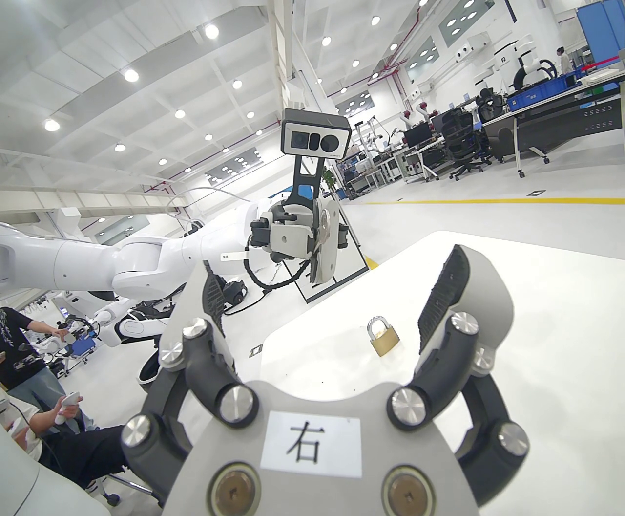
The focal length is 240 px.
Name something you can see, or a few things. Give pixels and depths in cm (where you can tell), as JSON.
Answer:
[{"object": "small silver metal key", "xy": [323, 229]}, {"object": "white table", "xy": [547, 312], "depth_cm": 28.9}, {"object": "silver shackle", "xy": [369, 328]}]

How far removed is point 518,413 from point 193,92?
567.5 centimetres

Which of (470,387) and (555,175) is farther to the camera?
(555,175)

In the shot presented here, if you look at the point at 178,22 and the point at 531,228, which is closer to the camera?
the point at 531,228

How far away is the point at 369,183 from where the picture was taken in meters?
6.415

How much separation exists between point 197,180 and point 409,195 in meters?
5.427

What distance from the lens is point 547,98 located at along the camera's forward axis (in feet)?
6.777

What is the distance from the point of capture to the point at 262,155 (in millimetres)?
6383

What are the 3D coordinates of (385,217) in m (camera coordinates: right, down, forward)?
(1.233, -0.544, 4.119)

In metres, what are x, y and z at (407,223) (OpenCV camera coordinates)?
(1.310, -0.355, 3.309)

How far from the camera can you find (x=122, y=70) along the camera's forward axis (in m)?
3.043

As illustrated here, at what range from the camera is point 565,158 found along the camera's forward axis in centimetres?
247.2

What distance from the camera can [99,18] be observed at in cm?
229.0

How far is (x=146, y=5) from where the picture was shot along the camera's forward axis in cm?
246.7

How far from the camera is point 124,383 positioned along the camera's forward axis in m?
2.620

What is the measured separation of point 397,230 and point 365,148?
361.3 cm

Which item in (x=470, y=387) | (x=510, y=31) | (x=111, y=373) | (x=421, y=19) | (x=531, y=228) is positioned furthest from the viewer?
(x=421, y=19)

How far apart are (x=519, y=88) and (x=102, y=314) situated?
5.128 metres
